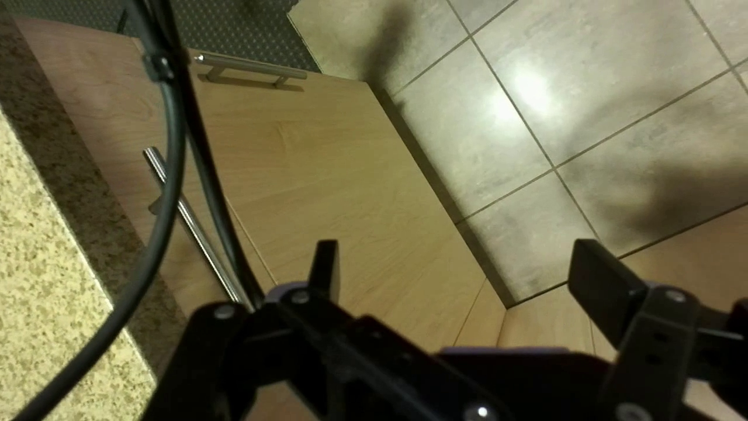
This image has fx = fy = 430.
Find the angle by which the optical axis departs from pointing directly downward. 25 degrees
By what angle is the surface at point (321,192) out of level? 89 degrees
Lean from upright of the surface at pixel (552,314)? 0 degrees
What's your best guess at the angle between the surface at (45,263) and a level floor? 0 degrees
